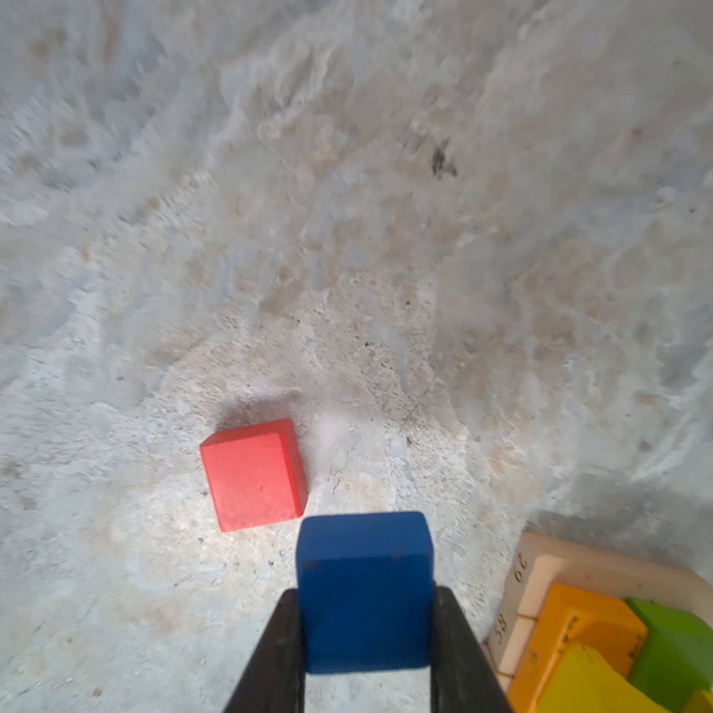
Operator: If something is placed just left of the small dark-blue wooden cube at 366,593 in the picture, is it on the side of the small dark-blue wooden cube at 366,593 that faces the small red wooden cube at 252,476?
Robot: yes
Operator: Dragging the mouse pointer from the small dark-blue wooden cube at 366,593 to the small red wooden cube at 252,476 in this image, which way would it move, right or left?
Robot: left
Operator: With focus locked on the small red wooden cube at 252,476, does the small dark-blue wooden cube at 366,593 sit behind the focus or in front of the focus?
Robot: in front of the focus
